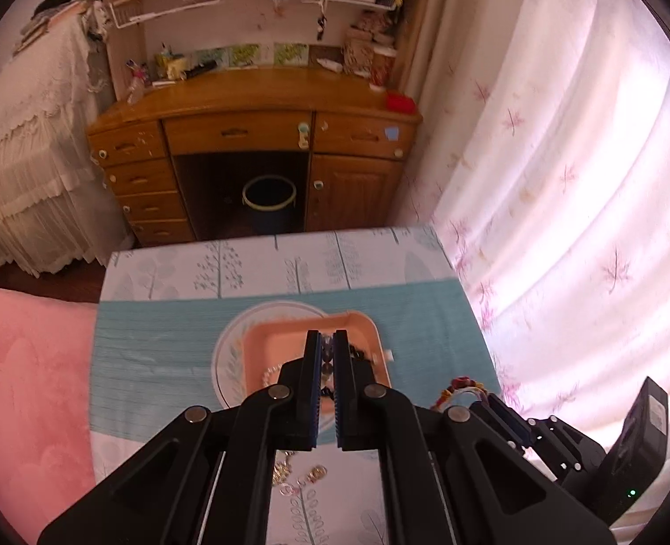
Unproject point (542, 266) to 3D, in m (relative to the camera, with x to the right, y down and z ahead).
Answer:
(0.375, -0.006, 0.386)

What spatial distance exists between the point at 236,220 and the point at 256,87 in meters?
0.70

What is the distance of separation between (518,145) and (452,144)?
0.20m

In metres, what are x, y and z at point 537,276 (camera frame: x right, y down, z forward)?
(0.371, 0.011, 0.398)

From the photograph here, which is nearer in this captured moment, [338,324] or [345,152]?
[338,324]

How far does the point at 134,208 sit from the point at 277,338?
3.305 feet

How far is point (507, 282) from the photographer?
0.51 metres

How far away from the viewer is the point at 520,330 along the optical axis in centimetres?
42.5

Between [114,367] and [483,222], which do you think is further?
[483,222]

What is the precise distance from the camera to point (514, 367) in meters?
0.45

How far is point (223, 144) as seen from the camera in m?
0.76

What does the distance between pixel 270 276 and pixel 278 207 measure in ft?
2.41

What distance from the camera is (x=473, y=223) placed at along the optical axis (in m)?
0.65

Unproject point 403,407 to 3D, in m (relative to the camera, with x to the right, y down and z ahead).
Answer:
(0.020, 0.040, 0.071)

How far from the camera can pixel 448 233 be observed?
734mm

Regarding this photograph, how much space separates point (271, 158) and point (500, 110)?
982mm

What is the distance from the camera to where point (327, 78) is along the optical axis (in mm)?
872

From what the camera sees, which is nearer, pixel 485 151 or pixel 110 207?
pixel 485 151

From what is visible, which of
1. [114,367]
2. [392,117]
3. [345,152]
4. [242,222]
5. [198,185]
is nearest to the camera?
[114,367]

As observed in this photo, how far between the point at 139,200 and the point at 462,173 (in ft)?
3.81

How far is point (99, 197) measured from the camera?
2.583ft

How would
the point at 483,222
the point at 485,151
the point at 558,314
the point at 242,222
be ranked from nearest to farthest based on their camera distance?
the point at 558,314 < the point at 485,151 < the point at 483,222 < the point at 242,222

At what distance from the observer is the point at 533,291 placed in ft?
1.31
